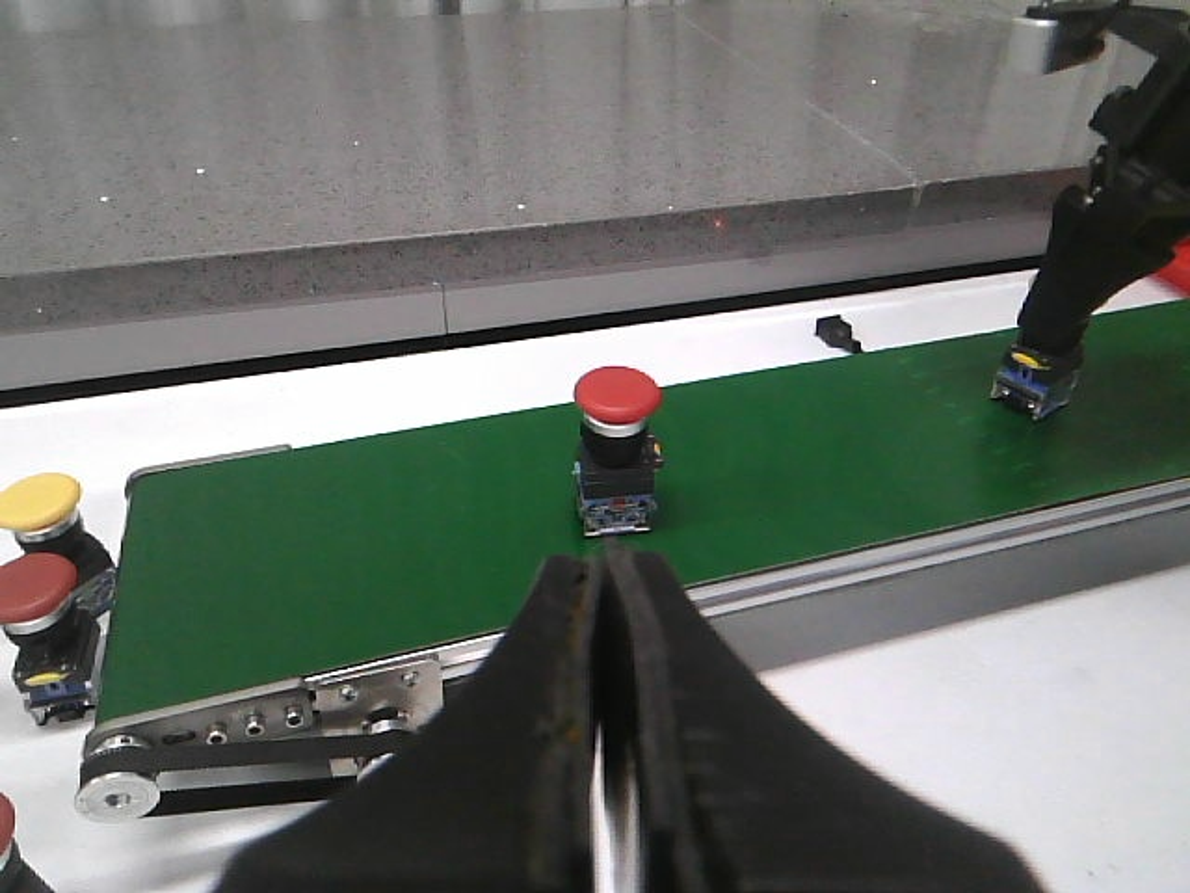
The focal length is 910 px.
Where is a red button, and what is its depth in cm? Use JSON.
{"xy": [618, 395], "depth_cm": 37.9}
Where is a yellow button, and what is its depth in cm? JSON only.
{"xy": [39, 501], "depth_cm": 43.7}
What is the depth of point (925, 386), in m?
0.527
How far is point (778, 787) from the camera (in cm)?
6.6
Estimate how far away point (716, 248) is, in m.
0.688
